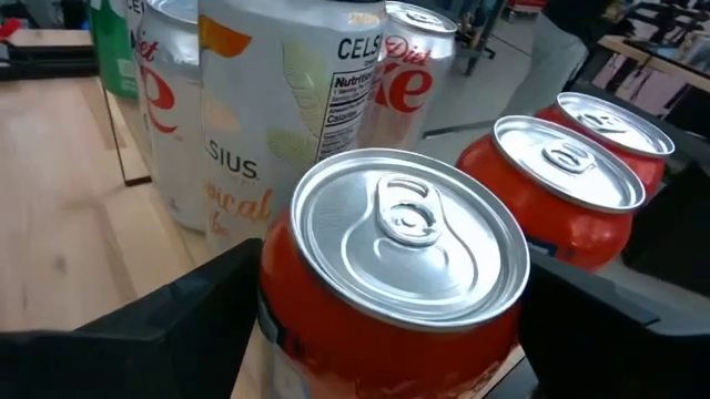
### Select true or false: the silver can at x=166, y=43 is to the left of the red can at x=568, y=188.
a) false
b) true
b)

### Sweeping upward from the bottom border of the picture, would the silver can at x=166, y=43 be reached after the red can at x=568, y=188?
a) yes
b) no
a)

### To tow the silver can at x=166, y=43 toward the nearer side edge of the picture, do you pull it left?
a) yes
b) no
a)

